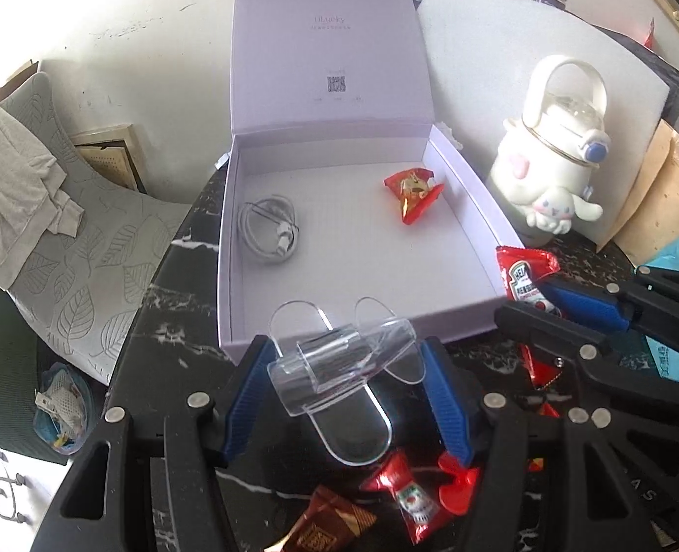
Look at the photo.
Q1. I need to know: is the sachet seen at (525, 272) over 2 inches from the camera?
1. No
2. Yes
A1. 2

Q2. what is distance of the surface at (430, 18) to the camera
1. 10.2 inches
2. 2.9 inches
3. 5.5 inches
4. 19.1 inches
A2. 1

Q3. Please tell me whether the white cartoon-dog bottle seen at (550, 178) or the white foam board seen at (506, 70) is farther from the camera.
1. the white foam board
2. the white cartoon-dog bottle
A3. 1

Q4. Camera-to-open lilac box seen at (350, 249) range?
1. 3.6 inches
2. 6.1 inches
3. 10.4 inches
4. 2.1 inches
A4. 3

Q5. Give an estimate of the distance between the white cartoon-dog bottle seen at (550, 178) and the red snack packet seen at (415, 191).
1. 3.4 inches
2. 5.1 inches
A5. 2

